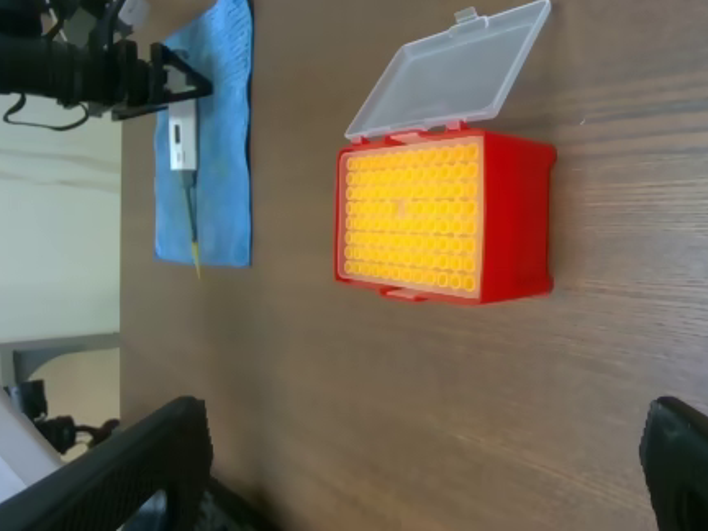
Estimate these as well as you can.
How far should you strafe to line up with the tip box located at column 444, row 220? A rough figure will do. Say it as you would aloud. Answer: Right by seven millimetres
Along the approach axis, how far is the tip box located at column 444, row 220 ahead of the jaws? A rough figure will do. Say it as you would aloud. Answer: One hundred seventy-four millimetres
